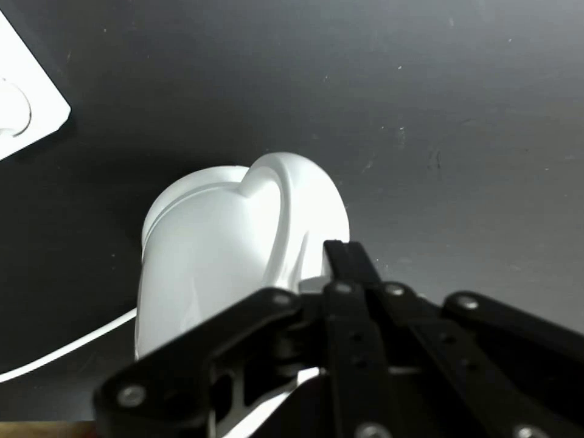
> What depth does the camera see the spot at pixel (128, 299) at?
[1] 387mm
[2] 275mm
1
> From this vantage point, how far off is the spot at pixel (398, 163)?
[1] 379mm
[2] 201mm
1
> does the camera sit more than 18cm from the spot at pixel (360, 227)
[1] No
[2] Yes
2
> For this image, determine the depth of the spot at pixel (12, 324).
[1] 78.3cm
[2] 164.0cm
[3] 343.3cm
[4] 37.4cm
4
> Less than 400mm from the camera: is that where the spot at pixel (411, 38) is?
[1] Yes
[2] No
1
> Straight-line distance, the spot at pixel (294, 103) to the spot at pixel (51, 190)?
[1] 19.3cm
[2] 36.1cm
1
